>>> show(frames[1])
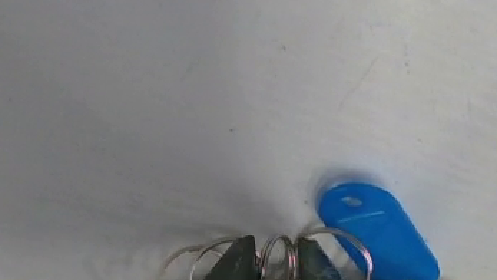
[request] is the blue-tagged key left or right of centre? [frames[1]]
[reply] right
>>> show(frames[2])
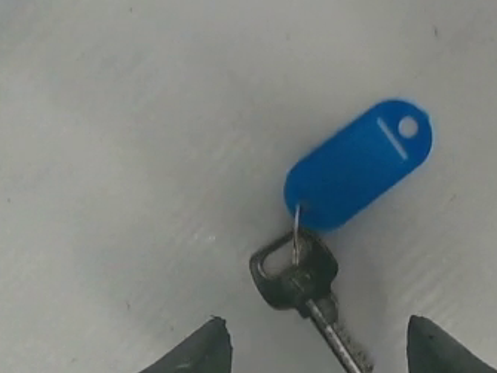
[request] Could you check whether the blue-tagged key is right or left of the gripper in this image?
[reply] right
